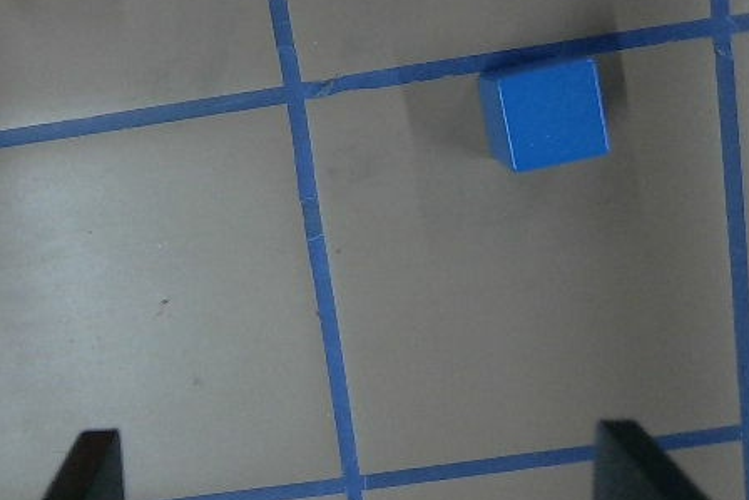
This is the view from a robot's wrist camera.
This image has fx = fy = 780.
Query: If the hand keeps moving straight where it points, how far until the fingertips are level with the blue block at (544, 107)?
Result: 9.3 in
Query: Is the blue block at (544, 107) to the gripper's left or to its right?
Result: right
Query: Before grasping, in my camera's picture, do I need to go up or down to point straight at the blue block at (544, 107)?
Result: up
